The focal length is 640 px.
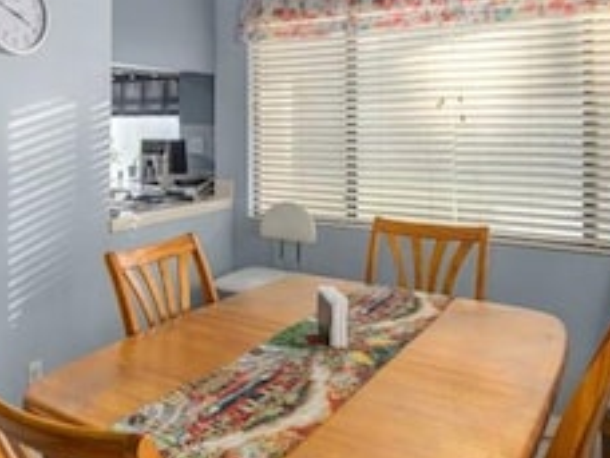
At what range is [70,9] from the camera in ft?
8.36

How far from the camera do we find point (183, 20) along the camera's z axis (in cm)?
352

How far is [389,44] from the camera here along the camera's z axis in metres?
3.44

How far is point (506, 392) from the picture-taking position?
167 cm

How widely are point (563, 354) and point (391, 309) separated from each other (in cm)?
51

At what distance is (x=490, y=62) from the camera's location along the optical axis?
324cm

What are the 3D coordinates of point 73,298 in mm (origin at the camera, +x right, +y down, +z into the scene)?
(-1060, 301, 2787)

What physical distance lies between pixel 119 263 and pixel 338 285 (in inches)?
35.3

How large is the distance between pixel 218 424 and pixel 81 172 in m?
1.71

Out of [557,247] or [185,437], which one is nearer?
[185,437]

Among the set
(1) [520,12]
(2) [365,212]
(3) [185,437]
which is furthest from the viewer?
(2) [365,212]

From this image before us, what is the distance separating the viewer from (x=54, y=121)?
2.55 meters

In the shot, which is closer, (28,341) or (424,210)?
(28,341)

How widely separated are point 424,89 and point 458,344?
1.79 metres

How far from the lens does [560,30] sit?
3.09m

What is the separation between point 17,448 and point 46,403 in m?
0.45

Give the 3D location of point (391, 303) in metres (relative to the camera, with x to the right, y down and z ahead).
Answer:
(0.26, 0.23, 2.31)

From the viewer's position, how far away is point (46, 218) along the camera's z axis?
2581 mm

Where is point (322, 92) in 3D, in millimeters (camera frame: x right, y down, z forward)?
(63, -799, 3637)

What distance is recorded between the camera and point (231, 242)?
3.97 m

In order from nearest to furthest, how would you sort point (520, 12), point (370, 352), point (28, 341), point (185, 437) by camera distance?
point (185, 437), point (370, 352), point (28, 341), point (520, 12)

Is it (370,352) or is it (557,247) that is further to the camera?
(557,247)

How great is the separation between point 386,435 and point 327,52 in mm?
2597
